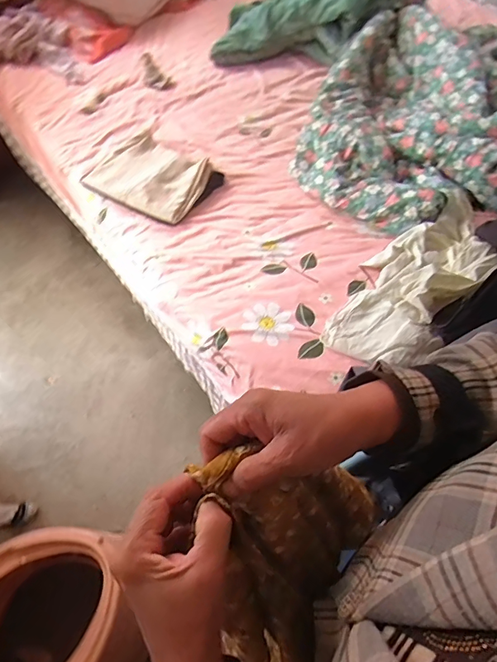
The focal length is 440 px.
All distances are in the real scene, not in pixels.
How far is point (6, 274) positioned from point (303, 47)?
1485 mm

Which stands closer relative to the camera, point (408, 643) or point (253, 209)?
point (408, 643)

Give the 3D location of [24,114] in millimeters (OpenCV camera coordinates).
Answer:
(-816, -792, 1615)

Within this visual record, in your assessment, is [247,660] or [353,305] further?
[353,305]

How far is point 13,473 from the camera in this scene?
141.9cm

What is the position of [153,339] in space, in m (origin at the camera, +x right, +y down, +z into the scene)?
(-0.368, 0.031, 1.710)

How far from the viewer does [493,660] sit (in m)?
0.206

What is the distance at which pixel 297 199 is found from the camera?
1368mm

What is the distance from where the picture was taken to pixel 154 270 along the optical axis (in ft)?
4.028

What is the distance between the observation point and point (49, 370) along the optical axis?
1.636 metres

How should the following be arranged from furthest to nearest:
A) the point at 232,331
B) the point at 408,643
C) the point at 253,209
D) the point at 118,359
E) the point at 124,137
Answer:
the point at 118,359 → the point at 124,137 → the point at 253,209 → the point at 232,331 → the point at 408,643

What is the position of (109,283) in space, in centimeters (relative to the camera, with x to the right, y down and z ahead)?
(-57.3, -19.4, 182.0)

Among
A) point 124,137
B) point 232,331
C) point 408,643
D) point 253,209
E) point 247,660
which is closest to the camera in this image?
point 408,643

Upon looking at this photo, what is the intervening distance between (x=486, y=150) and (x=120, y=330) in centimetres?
139.7

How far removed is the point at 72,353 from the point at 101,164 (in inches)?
27.33

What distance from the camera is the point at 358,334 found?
3.598 ft

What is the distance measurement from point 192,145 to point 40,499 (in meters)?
1.244

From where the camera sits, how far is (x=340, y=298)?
115.4 cm

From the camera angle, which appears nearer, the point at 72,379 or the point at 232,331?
the point at 232,331

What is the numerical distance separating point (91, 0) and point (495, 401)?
220.6 centimetres

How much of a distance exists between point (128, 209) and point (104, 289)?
0.571 metres

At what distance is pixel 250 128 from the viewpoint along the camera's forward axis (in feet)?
5.081

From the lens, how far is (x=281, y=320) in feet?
3.600
